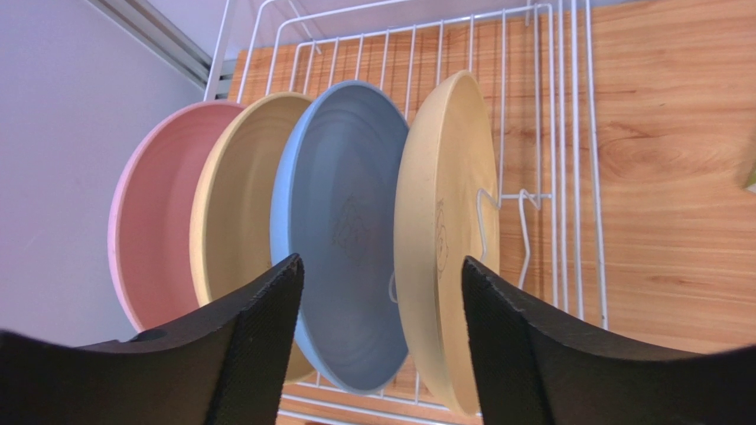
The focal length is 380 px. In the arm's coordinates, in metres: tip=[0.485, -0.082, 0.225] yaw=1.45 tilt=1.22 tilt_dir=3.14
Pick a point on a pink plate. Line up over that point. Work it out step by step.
Pink plate: at (153, 198)
Going straight down, the gripper lands at: (389, 269)
Error right in the image ≈ -0.151 m
Error up in the image ≈ 0.052 m
Image right, in the arm's axes = (cos(yaw), sin(yaw)) = (cos(1.45), sin(1.45)) = (0.121, 0.993)
Image up, in the arm's axes = (-sin(yaw), cos(yaw)) = (-0.993, 0.121)
Move = error right × image right + error up × image up = -0.151 × (0.121, 0.993) + 0.052 × (-0.993, 0.121) = (-0.070, -0.144) m
Target = tip + move = (0.485, -0.082) + (-0.070, -0.144) = (0.415, -0.226) m
Distance to move = √((-0.070)² + (-0.144)²) = 0.160 m
Lined up to begin with (within 0.02 m)? 0.160 ≥ 0.02, so no
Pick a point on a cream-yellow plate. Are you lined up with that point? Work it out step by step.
Cream-yellow plate: at (434, 307)
Going straight down, the gripper lands at: (389, 269)
Error right in the image ≈ 0.018 m
Error up in the image ≈ -0.015 m
Image right, in the arm's axes = (cos(yaw), sin(yaw)) = (cos(1.45), sin(1.45)) = (0.121, 0.993)
Image up, in the arm's axes = (-sin(yaw), cos(yaw)) = (-0.993, 0.121)
Move = error right × image right + error up × image up = 0.018 × (0.121, 0.993) + (-0.015) × (-0.993, 0.121) = (0.017, 0.016) m
Target = tip + move = (0.485, -0.082) + (0.017, 0.016) = (0.502, -0.066) m
Distance to move = √(0.017² + 0.016²) = 0.023 m
Lined up (within 0.02 m)? 0.023 ≥ 0.02, so no
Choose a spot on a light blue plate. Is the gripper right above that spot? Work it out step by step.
Light blue plate: at (334, 189)
Going straight down, the gripper lands at: (389, 269)
Error right in the image ≈ -0.053 m
Error up in the image ≈ 0.065 m
Image right, in the arm's axes = (cos(yaw), sin(yaw)) = (cos(1.45), sin(1.45)) = (0.121, 0.993)
Image up, in the arm's axes = (-sin(yaw), cos(yaw)) = (-0.993, 0.121)
Move = error right × image right + error up × image up = -0.053 × (0.121, 0.993) + 0.065 × (-0.993, 0.121) = (-0.071, -0.045) m
Target = tip + move = (0.485, -0.082) + (-0.071, -0.045) = (0.414, -0.127) m
Distance to move = √((-0.071)² + (-0.045)²) = 0.084 m
Lined up (within 0.02 m)? 0.084 ≥ 0.02, so no
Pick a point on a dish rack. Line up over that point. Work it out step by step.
Dish rack: at (550, 120)
Going straight down, the gripper lands at: (389, 269)
Error right in the image ≈ 0.098 m
Error up in the image ≈ 0.170 m
Image right, in the arm's axes = (cos(yaw), sin(yaw)) = (cos(1.45), sin(1.45)) = (0.121, 0.993)
Image up, in the arm's axes = (-sin(yaw), cos(yaw)) = (-0.993, 0.121)
Move = error right × image right + error up × image up = 0.098 × (0.121, 0.993) + 0.170 × (-0.993, 0.121) = (-0.157, 0.118) m
Target = tip + move = (0.485, -0.082) + (-0.157, 0.118) = (0.328, 0.036) m
Distance to move = √((-0.157)² + 0.118²) = 0.196 m
Lined up to begin with (within 0.02 m)? 0.196 ≥ 0.02, so no
